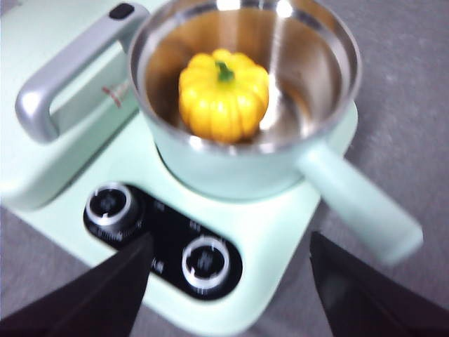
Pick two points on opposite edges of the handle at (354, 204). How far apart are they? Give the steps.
Actual size ≈ 2.8 cm
Endpoints: (342, 217), (374, 185)
Size in pixels = √((374 - 342)² + (217 - 185)²) = 45 px
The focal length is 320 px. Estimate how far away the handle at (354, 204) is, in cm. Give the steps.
Distance = focal length · actual size / size in pixels = 320 · 2.8 / 45 = 19.9 cm
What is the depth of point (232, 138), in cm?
26.8
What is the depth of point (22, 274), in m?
0.28
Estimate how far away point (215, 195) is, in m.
0.25
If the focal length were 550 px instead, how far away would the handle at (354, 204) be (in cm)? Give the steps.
Distance = focal length · actual size / size in pixels = 550 · 2.8 / 45 = 34.2 cm
